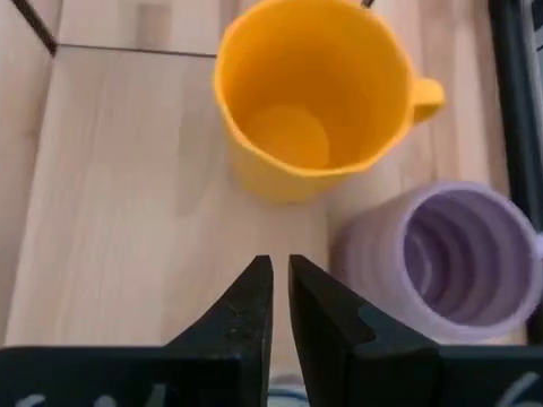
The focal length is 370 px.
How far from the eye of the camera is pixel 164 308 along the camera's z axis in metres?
0.23

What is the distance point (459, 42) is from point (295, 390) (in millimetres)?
332

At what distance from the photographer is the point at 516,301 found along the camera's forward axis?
0.20m

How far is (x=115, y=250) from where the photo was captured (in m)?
0.23

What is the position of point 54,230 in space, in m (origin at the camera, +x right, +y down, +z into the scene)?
(-0.141, 0.017, 0.228)

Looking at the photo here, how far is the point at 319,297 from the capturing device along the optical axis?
77 millimetres

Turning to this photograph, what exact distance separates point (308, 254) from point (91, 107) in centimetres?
18.1

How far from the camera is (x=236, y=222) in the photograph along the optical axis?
0.800 feet

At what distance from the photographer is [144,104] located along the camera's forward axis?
0.25 m

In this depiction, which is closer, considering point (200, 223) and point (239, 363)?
point (239, 363)

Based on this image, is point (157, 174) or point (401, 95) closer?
point (401, 95)

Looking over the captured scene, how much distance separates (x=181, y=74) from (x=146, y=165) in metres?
0.07

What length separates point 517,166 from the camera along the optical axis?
31.7cm

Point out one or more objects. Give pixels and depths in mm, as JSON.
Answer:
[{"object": "lavender mug", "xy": [466, 260], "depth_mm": 240}, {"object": "orange mug", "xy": [313, 96], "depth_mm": 228}]

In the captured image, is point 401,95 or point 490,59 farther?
point 490,59

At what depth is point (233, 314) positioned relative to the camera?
6.8 cm

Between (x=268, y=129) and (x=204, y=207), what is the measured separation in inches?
2.69

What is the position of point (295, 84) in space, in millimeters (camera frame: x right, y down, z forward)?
(14, -71, 221)
